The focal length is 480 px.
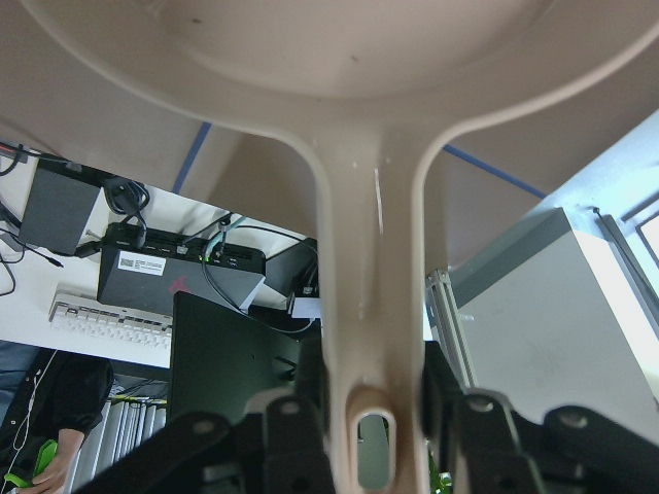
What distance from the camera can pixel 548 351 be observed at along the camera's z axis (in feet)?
6.060

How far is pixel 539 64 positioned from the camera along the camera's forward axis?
0.169 meters

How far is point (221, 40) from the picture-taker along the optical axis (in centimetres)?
18.5

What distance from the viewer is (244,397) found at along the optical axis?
2.248 ft

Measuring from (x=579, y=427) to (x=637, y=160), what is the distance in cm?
196.2

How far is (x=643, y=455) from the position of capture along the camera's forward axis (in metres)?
0.090

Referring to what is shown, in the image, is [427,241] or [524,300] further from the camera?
[524,300]

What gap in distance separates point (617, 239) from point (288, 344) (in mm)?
1672

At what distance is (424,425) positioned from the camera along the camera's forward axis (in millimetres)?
141

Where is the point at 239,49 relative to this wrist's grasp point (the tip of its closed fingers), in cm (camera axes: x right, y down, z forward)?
(-5.0, -11.5, 2.7)

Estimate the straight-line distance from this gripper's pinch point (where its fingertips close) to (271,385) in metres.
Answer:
0.618

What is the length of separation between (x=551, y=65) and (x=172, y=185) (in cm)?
55.3

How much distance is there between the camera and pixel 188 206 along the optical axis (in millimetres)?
787

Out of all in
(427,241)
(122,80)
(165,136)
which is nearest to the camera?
(122,80)

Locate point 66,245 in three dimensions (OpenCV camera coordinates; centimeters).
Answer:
(-44.3, -0.1, 78.5)

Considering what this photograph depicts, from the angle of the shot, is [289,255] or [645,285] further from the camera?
[645,285]

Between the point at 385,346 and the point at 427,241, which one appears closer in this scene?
the point at 385,346

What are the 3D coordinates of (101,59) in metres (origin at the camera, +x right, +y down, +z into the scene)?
(-0.069, -0.054, 0.139)

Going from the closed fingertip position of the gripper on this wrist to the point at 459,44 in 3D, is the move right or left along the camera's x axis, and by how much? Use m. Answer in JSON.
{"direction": "right", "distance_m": 0.037}

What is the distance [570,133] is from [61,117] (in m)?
0.611

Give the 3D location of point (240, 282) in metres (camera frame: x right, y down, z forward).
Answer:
(-0.172, 0.065, 0.849)

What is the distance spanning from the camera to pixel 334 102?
0.606 ft

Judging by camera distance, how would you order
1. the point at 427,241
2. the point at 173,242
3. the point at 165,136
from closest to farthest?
the point at 165,136 < the point at 427,241 < the point at 173,242

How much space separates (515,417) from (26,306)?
41.58 inches

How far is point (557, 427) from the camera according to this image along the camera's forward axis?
0.336 feet

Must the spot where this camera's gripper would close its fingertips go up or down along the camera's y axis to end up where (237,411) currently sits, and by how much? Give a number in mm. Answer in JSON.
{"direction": "down", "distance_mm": 190}

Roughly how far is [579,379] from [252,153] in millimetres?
1604
